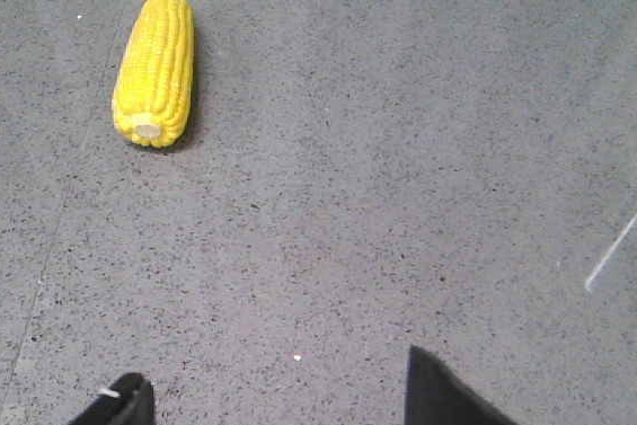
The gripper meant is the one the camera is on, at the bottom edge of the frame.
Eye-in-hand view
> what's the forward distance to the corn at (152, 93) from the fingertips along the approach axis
Approx. 28.5 cm.
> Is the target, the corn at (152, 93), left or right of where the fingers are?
Should be left.
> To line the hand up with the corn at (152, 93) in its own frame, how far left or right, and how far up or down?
Go 8.4 cm to the left and 4.3 cm up.
